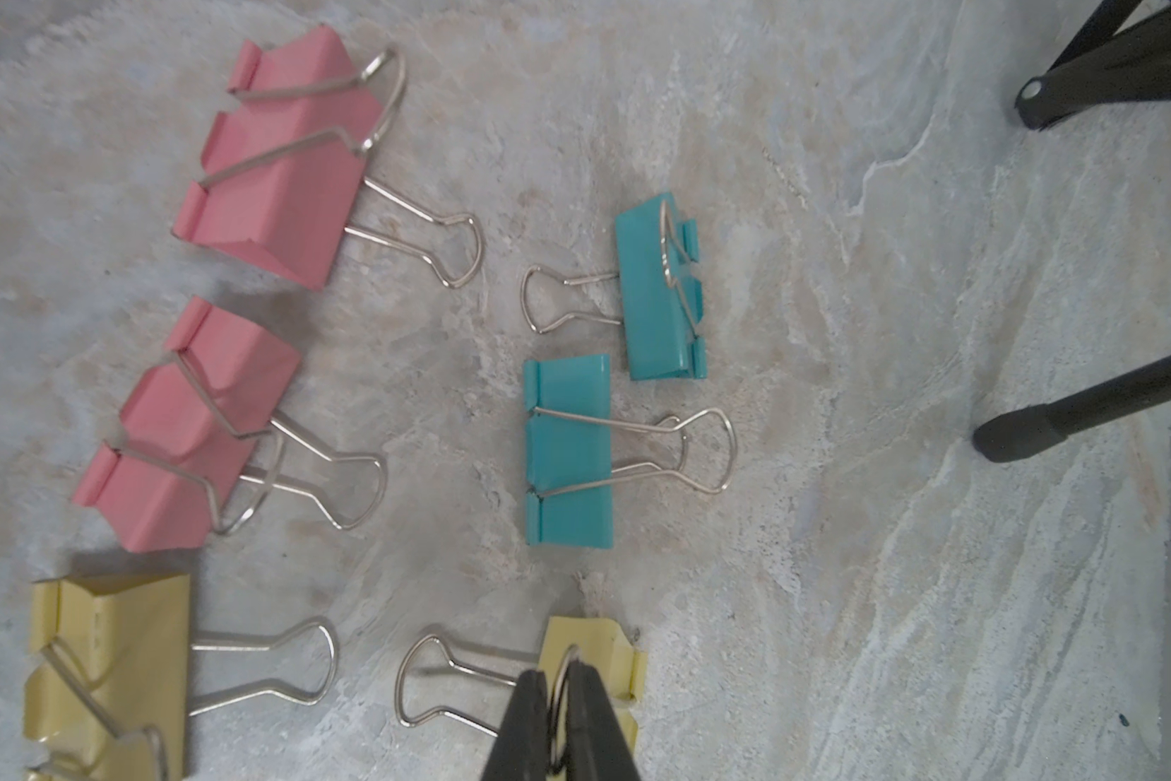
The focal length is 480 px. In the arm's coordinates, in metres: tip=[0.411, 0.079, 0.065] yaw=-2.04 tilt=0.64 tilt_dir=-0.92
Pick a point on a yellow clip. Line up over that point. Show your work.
Yellow clip: at (595, 647)
Going straight down, the gripper lands at: (507, 617)
Error right in the image ≈ 0.024 m
Error up in the image ≈ -0.007 m
Image right, in the arm's axes = (cos(yaw), sin(yaw)) = (cos(-2.04), sin(-2.04)) = (-0.452, -0.892)
Image up, in the arm's axes = (-sin(yaw), cos(yaw)) = (0.892, -0.452)
Move = error right · image right + error up · image up = 0.024 · (-0.452, -0.892) + (-0.007) · (0.892, -0.452) = (-0.017, -0.018) m
Target = tip + move = (0.411, 0.079) + (-0.017, -0.018) = (0.394, 0.061) m
Distance to move = √((-0.017)² + (-0.018)²) = 0.025 m
Lined up before the move (within 0.02 m)? 0.025 ≥ 0.02, so no
